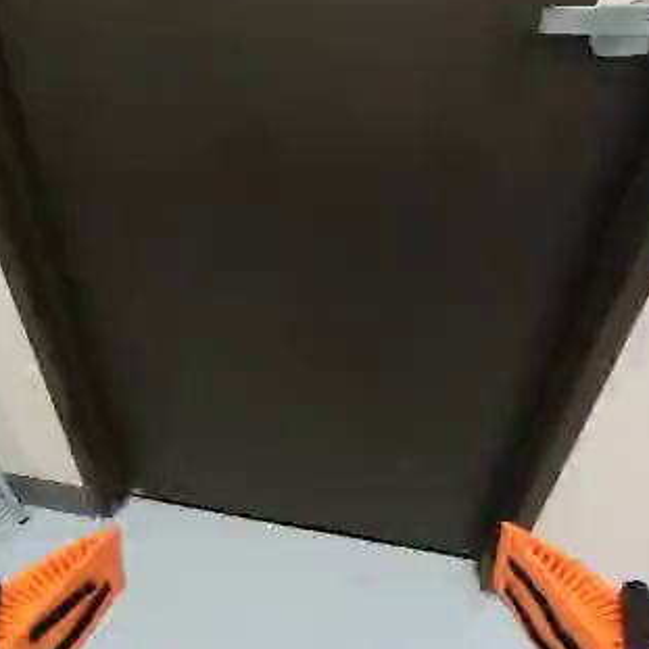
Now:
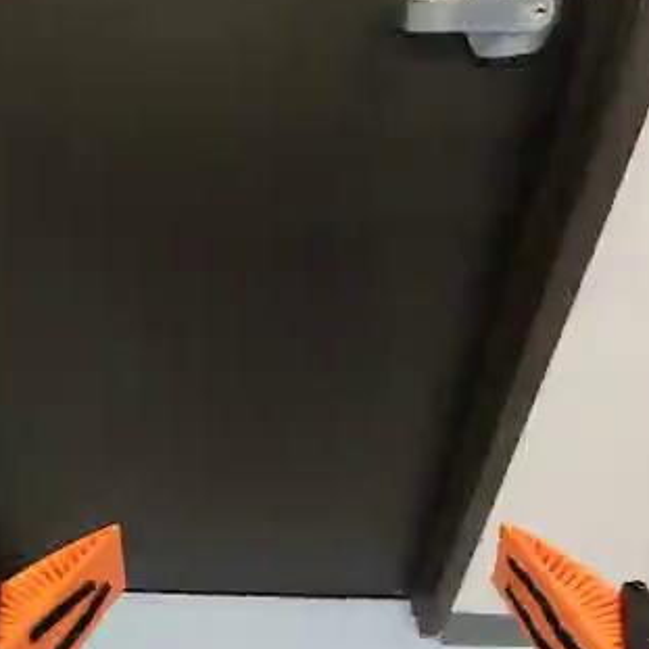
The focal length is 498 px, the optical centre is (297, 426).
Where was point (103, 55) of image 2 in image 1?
[290, 48]
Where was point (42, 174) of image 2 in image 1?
[226, 140]
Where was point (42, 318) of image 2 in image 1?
[203, 259]
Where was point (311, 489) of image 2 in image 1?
[399, 436]
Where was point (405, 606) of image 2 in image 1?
[470, 564]
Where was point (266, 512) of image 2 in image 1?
[355, 453]
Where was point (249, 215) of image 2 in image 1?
[383, 182]
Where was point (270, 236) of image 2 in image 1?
[398, 201]
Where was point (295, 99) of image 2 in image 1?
[436, 87]
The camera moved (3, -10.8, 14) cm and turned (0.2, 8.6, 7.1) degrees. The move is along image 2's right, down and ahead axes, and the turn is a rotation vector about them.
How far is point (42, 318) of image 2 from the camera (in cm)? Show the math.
In image 1: (203, 259)
Lens distortion: small
With the camera's turn undone = (203, 259) rotated by (-0.2, -8.6, -7.1) degrees = (102, 272)
Parallax in x = 102 − 42 = 60 px
Pixels from centre = 102 − 297 = -195 px
Depth = (focal length × move right − pixels from centre × move ahead) / parallax = (498 × 3 − (-195) × 14) / 60 = (1494 − (-2730)) / 60 = 4224 / 60 = 70.4 cm
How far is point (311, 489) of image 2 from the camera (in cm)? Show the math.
In image 1: (399, 436)
Lens distortion: small
With the camera's turn undone = (399, 436) rotated by (-0.2, -8.6, -7.1) degrees = (324, 430)
Parallax in y = 430 − 489 = -59 px
Pixels from centre = 430 − 426 = 4 px
Depth = (focal length × move down − pixels from centre × move ahead) / parallax = (498 × (-10.8) − 4 × 14) / (-59) = (-5378.4 − 56) / (-59) = -5434.4 / (-59) = 92.1 cm
